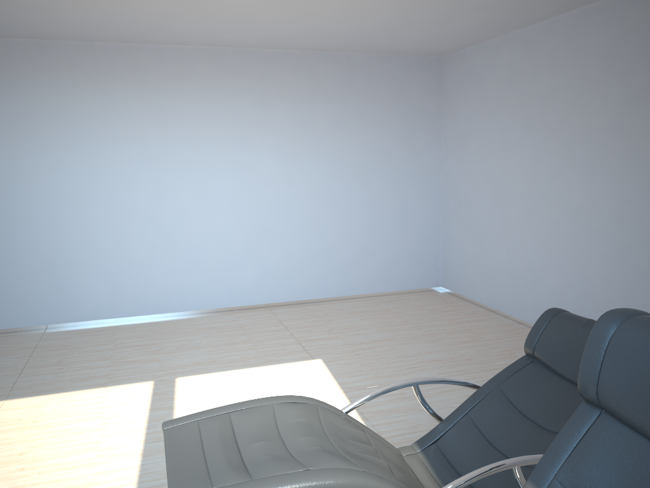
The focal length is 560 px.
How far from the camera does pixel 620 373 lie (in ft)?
5.08

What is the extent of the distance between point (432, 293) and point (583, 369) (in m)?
5.53

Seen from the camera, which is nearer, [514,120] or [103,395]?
[103,395]

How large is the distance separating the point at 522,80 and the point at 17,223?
527 cm

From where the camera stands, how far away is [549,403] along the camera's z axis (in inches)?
96.7

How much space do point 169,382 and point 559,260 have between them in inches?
142

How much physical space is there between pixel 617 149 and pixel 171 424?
4000 millimetres

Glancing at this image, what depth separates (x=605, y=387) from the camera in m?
1.58

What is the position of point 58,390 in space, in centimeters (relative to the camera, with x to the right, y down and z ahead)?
(-204, 112, 431)

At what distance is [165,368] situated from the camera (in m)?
4.72

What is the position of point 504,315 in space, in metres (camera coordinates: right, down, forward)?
(1.94, 0.77, 6.07)

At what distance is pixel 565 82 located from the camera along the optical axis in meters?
4.98

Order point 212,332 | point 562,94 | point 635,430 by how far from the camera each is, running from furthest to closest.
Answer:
1. point 212,332
2. point 562,94
3. point 635,430

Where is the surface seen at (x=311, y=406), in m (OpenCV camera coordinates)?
(-0.05, 0.68, 2.37)

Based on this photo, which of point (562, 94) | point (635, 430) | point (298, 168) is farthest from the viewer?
point (298, 168)

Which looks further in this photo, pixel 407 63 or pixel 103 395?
pixel 407 63

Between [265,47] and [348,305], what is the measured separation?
3.07m

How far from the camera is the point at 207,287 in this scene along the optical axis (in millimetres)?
6410

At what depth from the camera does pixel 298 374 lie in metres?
4.54

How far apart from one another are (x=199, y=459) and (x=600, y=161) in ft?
13.4

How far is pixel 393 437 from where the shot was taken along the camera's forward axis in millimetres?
3485

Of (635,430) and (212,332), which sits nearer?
(635,430)

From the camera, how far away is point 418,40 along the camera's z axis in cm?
599
